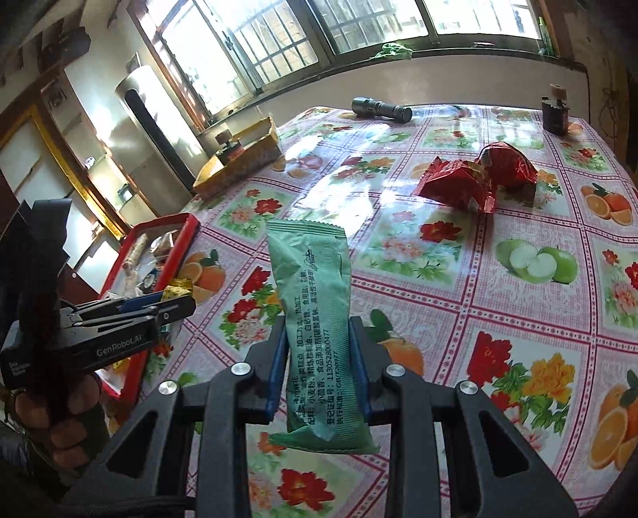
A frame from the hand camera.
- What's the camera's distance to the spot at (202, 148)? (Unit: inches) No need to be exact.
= 71
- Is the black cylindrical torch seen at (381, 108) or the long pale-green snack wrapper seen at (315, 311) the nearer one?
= long pale-green snack wrapper
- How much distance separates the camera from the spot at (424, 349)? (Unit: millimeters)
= 155
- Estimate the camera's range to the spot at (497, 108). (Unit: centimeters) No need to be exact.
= 33
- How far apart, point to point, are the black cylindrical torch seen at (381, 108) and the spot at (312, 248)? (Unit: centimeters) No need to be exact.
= 47
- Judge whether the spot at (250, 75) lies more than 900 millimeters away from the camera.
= Yes.
